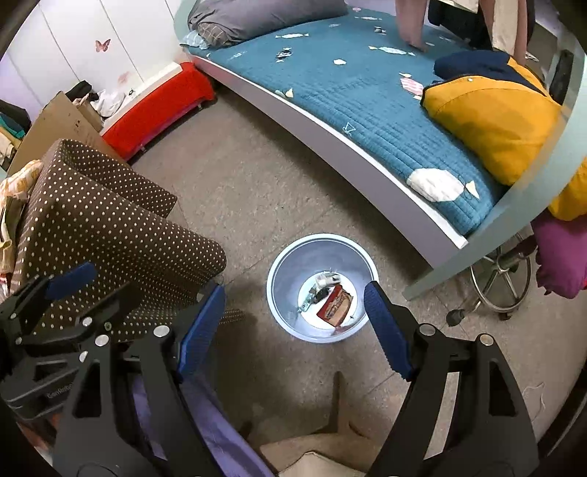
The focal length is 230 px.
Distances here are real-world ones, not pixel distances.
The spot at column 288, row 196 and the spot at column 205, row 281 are 53.1 cm apart.
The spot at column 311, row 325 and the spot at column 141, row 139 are 149.3 cm apart.
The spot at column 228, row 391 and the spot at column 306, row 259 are 55.8 cm apart.
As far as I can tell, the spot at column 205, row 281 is 46.3 cm from the camera.
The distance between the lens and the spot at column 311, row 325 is 65.8 cm.
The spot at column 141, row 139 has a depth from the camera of 118.3 cm.
